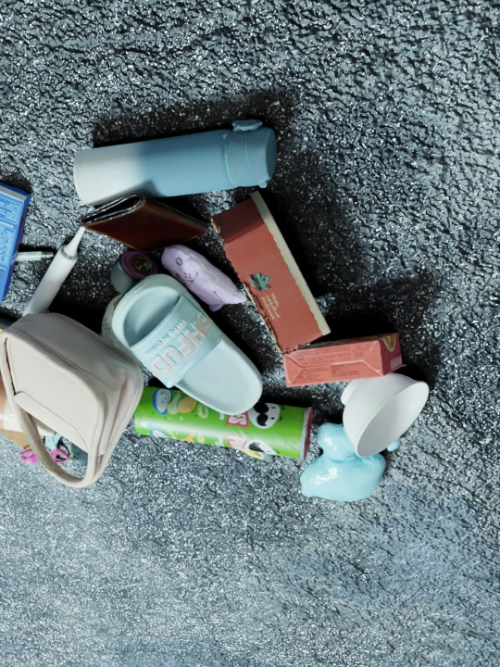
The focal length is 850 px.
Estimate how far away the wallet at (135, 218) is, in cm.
96.4
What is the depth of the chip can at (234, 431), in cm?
114.5
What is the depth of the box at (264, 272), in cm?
94.6
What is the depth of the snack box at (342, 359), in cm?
99.9
